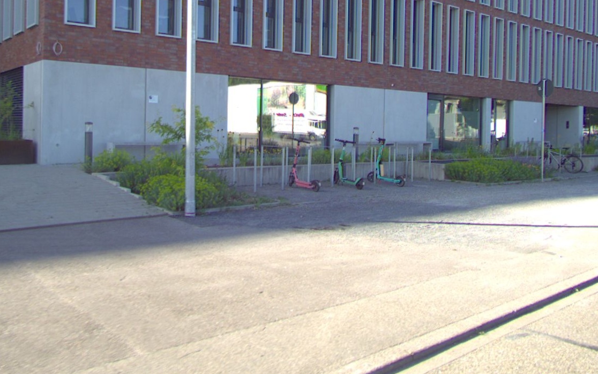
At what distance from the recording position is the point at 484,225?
9328mm

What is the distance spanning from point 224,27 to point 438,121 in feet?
39.9

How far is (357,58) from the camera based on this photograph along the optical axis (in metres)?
20.5

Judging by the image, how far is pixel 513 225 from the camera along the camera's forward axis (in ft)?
31.3

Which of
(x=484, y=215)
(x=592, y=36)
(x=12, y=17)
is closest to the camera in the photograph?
(x=484, y=215)

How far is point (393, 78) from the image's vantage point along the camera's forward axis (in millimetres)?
22146

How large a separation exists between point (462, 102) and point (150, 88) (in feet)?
61.6

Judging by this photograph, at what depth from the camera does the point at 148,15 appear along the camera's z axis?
1433cm

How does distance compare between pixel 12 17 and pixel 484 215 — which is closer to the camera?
pixel 484 215

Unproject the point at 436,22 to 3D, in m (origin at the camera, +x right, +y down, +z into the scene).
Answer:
(6.02, -7.05, 24.34)

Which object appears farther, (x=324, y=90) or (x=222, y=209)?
(x=324, y=90)

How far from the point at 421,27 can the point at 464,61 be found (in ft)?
11.1

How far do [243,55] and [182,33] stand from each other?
2.34m

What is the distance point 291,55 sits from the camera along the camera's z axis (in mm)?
18247

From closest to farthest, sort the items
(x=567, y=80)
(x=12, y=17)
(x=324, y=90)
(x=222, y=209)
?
1. (x=222, y=209)
2. (x=12, y=17)
3. (x=324, y=90)
4. (x=567, y=80)

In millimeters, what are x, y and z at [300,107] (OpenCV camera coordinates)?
(18, -3079, 21561)

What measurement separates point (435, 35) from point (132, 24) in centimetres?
1491

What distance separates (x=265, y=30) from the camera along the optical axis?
1879 centimetres

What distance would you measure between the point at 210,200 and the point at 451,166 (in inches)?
397

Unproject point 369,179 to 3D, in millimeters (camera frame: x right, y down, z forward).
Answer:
(1958, -231, 15877)

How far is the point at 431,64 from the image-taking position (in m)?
23.8

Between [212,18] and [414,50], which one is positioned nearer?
[212,18]

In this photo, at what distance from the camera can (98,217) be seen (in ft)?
25.5
